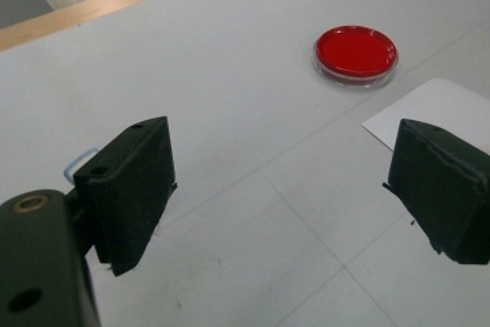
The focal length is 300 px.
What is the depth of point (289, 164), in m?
0.226
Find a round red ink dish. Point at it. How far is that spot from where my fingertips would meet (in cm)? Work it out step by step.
Where the fingertips would meet: at (275, 150), depth ≈ 10.8 cm
Round red ink dish: at (355, 51), depth ≈ 28.1 cm
Ahead = object depth − fingertip depth = 28.1 − 10.8 = 17.3 cm
Right of the fingertips ≈ 8.4 cm
Down from the fingertips ≈ -10.3 cm
Total distance = √(ahead² + right² + down²) = √(17.3² + 8.4² + (-10.3)²) = 21.8 cm
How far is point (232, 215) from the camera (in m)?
0.204
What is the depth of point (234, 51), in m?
0.305
